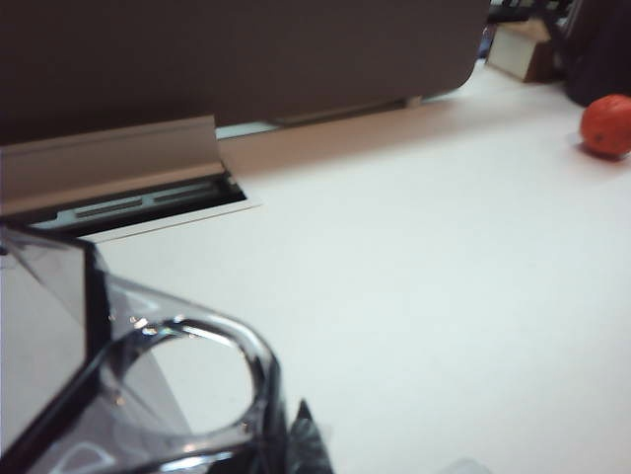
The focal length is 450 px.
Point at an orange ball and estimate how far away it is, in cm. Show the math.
Pixel: (605, 123)
Edge pixels: (605, 96), (605, 153)
Span in pixels = 153 - 96 = 57 px
Real span ≈ 7.7 cm
Depth = focal length * real span / span in pixels = 450 * 7.7 / 57 = 60.8 cm
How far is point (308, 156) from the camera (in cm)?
56.3
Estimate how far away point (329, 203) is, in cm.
48.4
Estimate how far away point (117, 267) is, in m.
0.388
